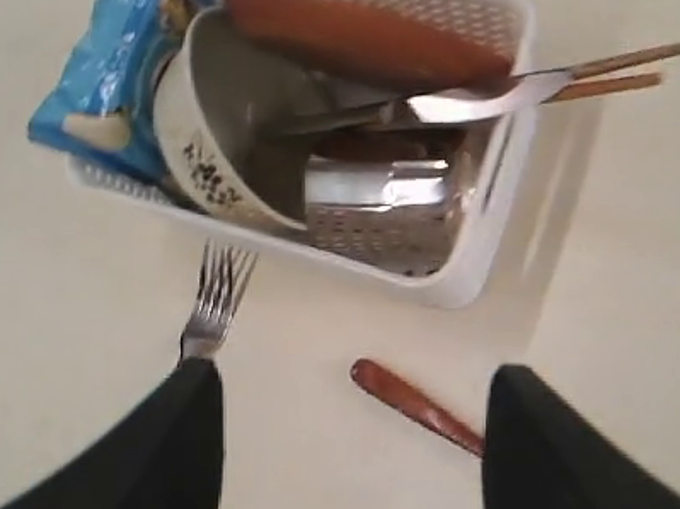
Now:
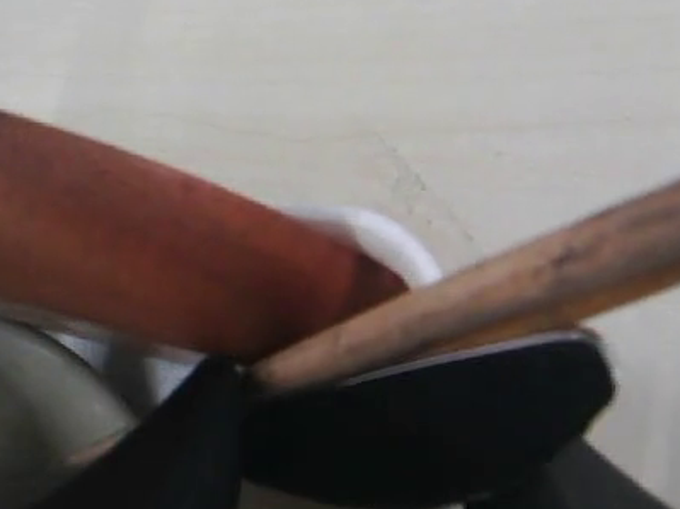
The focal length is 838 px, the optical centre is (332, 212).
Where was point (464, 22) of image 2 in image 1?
out of view
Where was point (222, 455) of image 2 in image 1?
on the gripper
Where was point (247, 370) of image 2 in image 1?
moved
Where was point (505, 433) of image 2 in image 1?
on the gripper
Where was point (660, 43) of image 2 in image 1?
out of view
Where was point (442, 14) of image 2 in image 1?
out of view
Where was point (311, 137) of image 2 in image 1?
out of view
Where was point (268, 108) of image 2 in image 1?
out of view
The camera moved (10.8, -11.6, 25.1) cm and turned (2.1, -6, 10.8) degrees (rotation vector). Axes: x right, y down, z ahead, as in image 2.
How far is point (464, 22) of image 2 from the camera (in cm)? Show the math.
In image 1: out of view, so can't triangulate
Depth ≈ 22.5 cm
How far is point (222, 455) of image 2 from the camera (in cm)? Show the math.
In image 1: it moves with the camera, so can't triangulate
Depth ≈ 10.1 cm
